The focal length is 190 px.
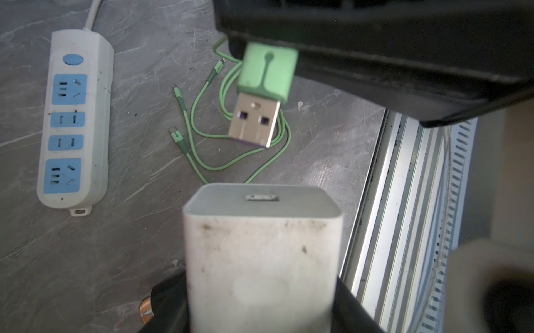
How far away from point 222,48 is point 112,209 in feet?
0.79

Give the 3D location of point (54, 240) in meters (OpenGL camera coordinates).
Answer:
(-0.233, -0.082, -0.209)

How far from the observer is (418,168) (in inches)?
10.71

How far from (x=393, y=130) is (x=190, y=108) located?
0.958 ft

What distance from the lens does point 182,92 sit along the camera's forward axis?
249 mm

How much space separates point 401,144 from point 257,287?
0.31 meters

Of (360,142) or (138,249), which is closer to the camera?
(138,249)

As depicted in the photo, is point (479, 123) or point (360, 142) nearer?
point (360, 142)

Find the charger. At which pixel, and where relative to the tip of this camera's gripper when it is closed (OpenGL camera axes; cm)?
[259,254], offset (-0.1, 2.4, 3.6)

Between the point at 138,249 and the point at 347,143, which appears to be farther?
the point at 347,143

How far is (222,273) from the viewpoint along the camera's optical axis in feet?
0.20

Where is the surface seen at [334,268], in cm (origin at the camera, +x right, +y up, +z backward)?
(2.5, -3.3, -6.2)

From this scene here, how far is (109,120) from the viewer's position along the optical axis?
23.4cm

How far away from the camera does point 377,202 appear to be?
26.0 centimetres

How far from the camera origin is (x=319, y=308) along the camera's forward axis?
0.06 metres

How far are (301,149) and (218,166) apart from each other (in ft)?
0.37

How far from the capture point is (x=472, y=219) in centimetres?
26.9

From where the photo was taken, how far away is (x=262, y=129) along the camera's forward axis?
5.1 centimetres
